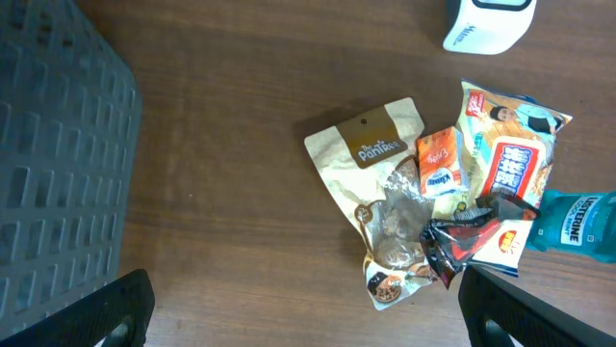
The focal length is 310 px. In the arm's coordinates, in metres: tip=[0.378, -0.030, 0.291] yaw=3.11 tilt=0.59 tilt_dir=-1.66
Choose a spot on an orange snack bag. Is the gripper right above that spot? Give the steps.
Orange snack bag: pixel (444, 174)
Spot straight below the gripper: (297, 231)
Offset right in the image ≈ 0.163 m
Offset up in the image ≈ 0.067 m
Image right, in the arm's axes = (cos(yaw), sin(yaw)) = (cos(3.11), sin(3.11)) = (-1.000, 0.032)
Image up, in the arm's axes = (-sin(yaw), cos(yaw)) = (-0.032, -1.000)
Move = offset right × image right + offset up × image up = 0.163 × (-1.000, 0.032) + 0.067 × (-0.032, -1.000) = (-0.165, -0.062) m
Goal = tip + move = (0.378, -0.030) + (-0.165, -0.062) = (0.213, -0.092) m
Distance to move = √((-0.165)² + (-0.062)²) = 0.176 m
Lined up (within 0.02 m)? 0.176 ≥ 0.02, so no
